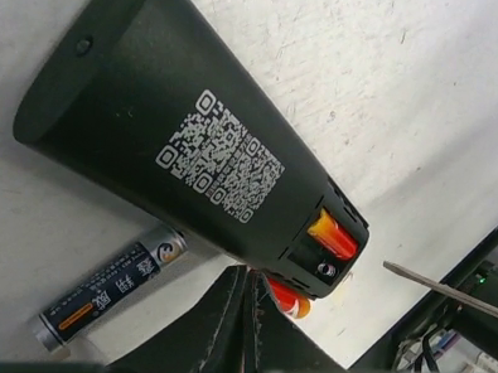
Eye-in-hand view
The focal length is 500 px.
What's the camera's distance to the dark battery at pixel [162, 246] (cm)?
12.8 centimetres
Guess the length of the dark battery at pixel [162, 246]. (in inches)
1.7 inches
